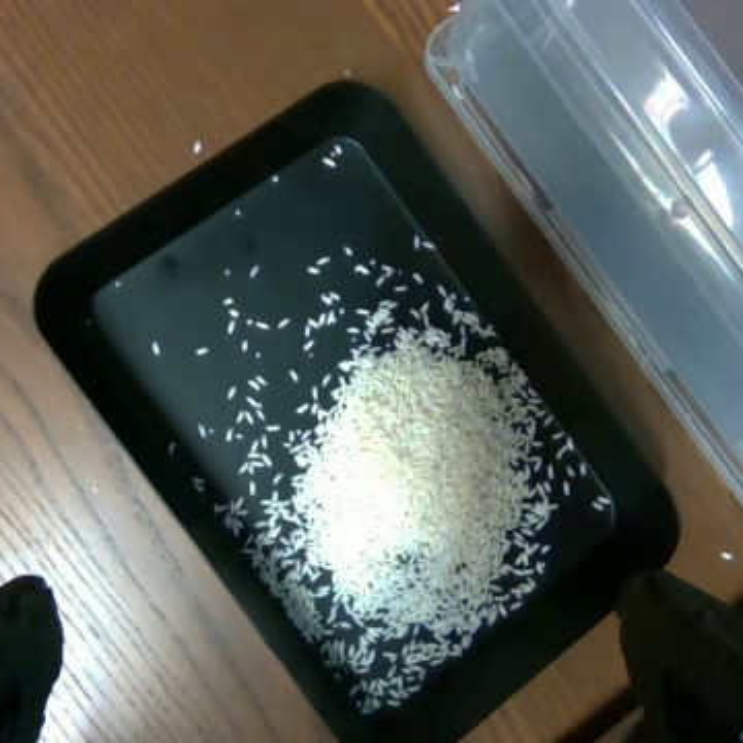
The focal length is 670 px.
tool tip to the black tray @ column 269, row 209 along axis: 26.3 centimeters
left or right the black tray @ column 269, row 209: Left
